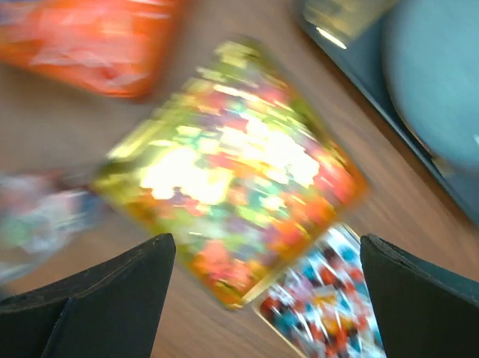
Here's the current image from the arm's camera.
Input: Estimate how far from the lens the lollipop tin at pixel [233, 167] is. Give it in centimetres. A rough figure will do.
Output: 30
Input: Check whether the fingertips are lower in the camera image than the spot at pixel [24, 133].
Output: yes
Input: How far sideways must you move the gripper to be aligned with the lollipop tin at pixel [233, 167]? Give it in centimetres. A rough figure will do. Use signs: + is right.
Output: -3
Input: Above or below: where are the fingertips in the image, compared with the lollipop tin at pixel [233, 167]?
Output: below
